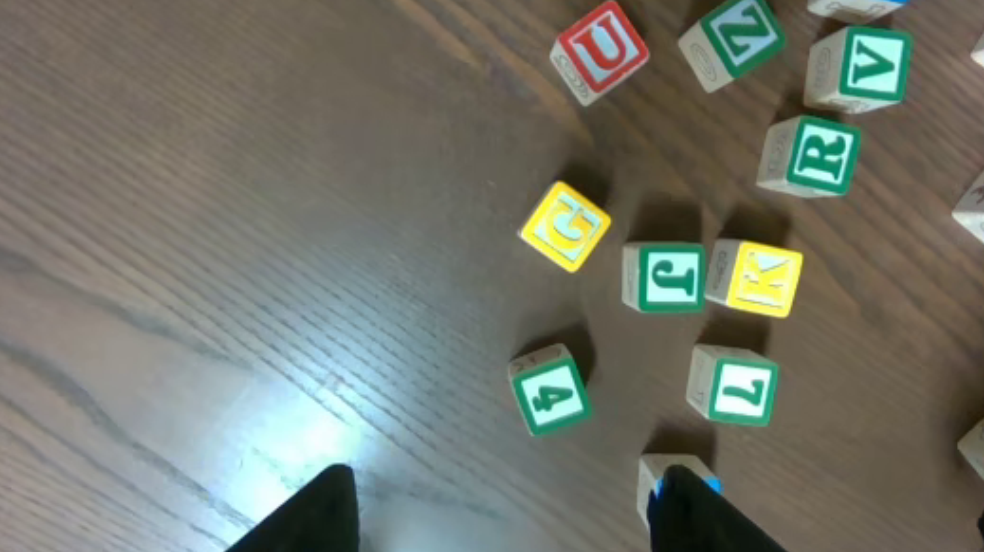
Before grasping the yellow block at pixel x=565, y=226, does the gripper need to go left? No.
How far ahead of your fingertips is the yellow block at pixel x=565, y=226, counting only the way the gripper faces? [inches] The yellow block at pixel x=565, y=226: 7.1 in.
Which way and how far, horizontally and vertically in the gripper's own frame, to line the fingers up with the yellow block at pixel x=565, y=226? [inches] Go 1.1 in to the right and 0.9 in down.
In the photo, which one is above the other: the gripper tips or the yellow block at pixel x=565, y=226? The yellow block at pixel x=565, y=226 appears above the gripper tips in the photo.
